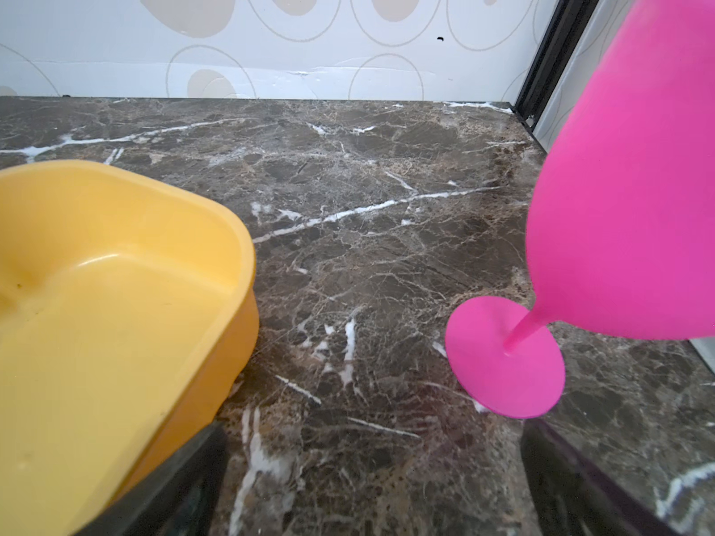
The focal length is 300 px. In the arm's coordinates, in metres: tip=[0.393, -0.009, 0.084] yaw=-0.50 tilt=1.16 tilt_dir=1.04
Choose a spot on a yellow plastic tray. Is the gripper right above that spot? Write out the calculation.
Yellow plastic tray: at (102, 313)
Spot straight below the gripper: (362, 470)
Error right in the image ≈ -0.157 m
Error up in the image ≈ 0.073 m
Image right, in the arm's axes = (cos(yaw), sin(yaw)) = (cos(-0.50), sin(-0.50)) = (0.878, -0.479)
Image up, in the arm's axes = (-sin(yaw), cos(yaw)) = (0.479, 0.878)
Move = error right * image right + error up * image up = -0.157 * (0.878, -0.479) + 0.073 * (0.479, 0.878) = (-0.103, 0.139) m
New position = tip + move = (0.393, -0.009) + (-0.103, 0.139) = (0.290, 0.130) m
Length of the move = sqrt((-0.103)^2 + 0.139^2) = 0.173 m
Lined up (within 0.02 m)? 0.173 >= 0.02, so no
